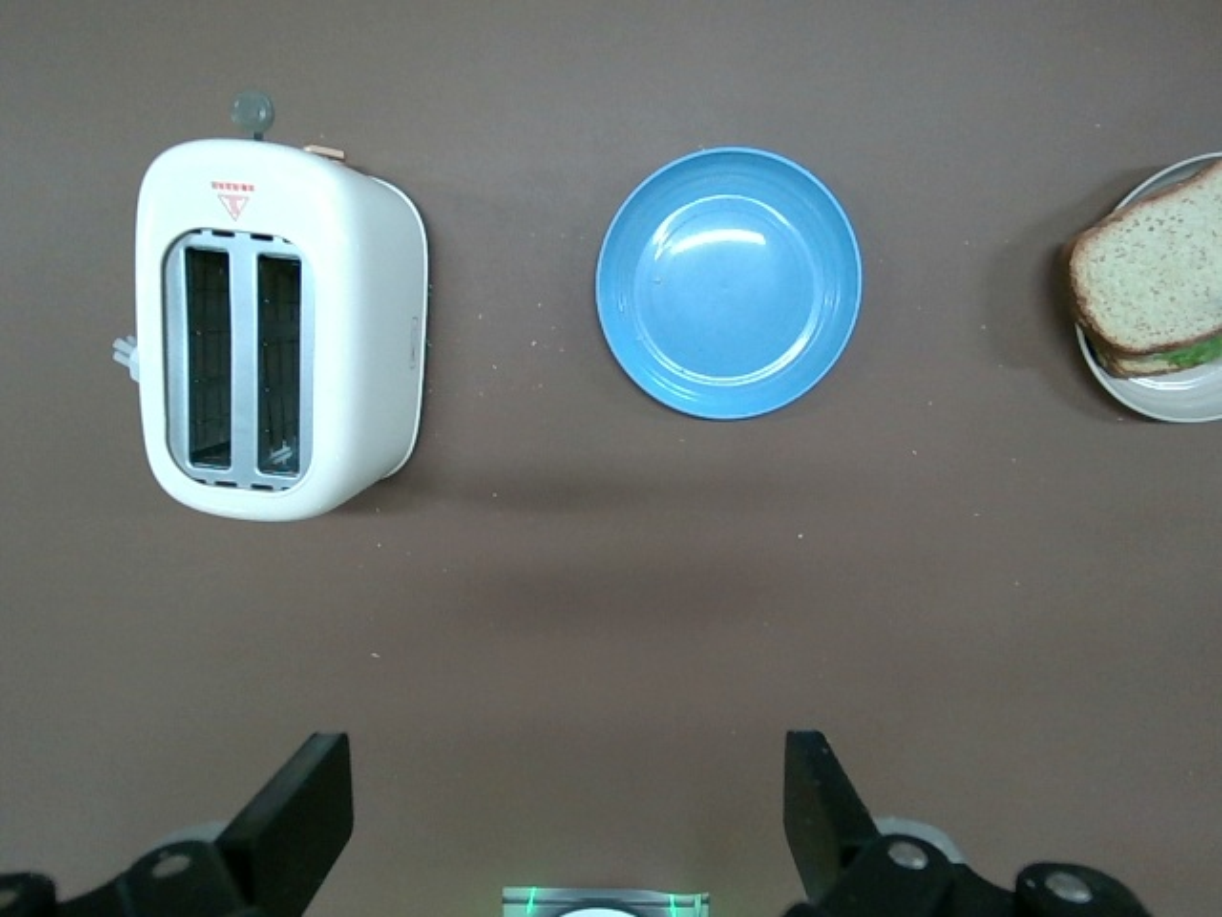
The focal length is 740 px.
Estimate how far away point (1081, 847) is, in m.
0.68
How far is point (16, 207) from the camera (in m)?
0.56
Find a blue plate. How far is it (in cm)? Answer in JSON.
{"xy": [730, 283], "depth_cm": 56.6}
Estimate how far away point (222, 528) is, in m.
0.62
